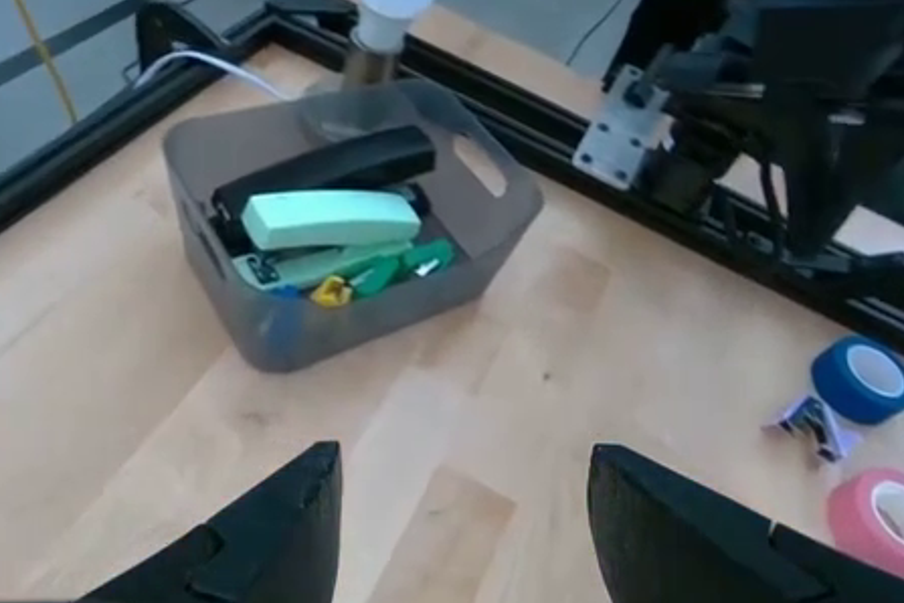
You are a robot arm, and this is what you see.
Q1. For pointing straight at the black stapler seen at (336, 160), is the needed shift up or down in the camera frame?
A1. Up, in its own frame.

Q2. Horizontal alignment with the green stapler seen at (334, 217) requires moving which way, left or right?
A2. Pretty sure it's left.

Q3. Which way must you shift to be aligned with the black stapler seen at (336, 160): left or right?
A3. The black stapler seen at (336, 160)? left.

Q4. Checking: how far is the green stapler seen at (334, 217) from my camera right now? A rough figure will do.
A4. Close to 15in.

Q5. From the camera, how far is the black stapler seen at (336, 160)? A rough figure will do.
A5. Close to 16in.

